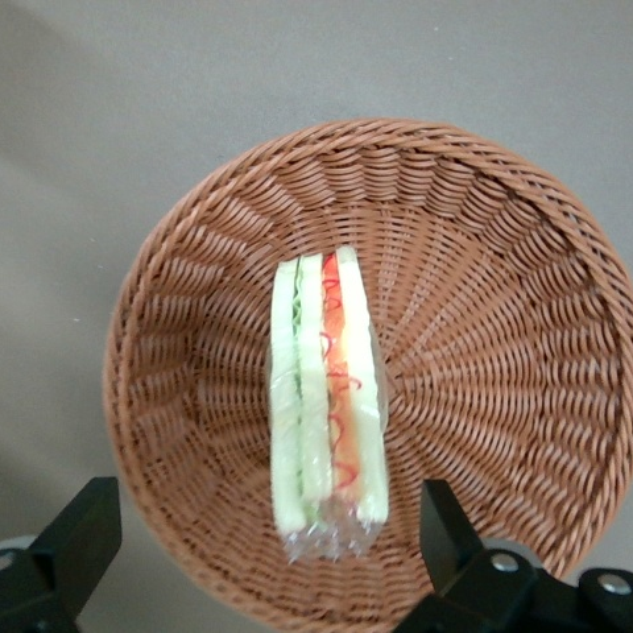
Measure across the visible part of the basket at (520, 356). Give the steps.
True size ≈ 29.0 cm
Opposite edges: (116, 454), (632, 287)
Size in the image = √((632 - 116)² + (454 - 287)²) = 542 px
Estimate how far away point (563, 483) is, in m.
0.294
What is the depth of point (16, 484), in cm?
34.6
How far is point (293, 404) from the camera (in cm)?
23.9
